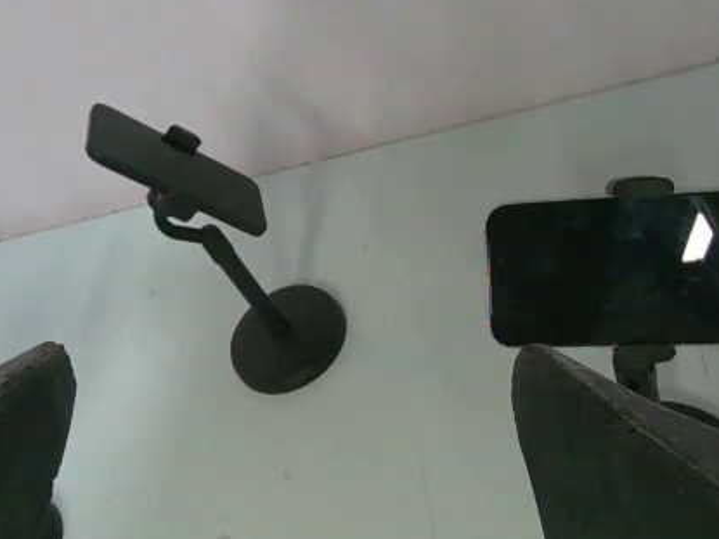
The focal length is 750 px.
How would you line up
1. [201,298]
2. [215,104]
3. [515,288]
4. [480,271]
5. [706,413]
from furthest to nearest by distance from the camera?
[215,104] → [201,298] → [480,271] → [706,413] → [515,288]

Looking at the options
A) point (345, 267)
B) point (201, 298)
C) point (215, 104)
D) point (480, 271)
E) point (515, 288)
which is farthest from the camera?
point (215, 104)

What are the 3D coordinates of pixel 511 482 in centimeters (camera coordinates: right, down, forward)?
(10.4, 14.7, 52.6)

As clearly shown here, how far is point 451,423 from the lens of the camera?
572 millimetres

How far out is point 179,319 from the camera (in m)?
0.76

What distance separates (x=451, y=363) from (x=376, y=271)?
13.3 cm

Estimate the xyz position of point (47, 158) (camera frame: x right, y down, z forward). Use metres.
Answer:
(-0.391, -0.139, 0.903)

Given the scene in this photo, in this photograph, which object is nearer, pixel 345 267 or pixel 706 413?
pixel 706 413

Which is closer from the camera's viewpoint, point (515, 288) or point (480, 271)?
point (515, 288)

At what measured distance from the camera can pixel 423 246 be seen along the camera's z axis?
70.1 cm

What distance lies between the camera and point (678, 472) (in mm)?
88

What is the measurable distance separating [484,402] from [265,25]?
0.43m

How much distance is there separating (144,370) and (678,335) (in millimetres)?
533

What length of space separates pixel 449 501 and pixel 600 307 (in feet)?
0.78

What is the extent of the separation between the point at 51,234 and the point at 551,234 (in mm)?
796

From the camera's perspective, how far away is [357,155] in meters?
0.83

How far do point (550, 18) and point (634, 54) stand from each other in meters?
0.09

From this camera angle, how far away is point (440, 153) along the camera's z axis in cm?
77.7

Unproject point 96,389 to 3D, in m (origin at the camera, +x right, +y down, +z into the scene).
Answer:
(-0.270, 0.122, 0.741)

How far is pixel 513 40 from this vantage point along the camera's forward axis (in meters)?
0.73

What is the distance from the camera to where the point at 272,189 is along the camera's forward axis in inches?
33.35

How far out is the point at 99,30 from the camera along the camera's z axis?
762 mm

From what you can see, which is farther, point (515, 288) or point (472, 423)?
point (472, 423)
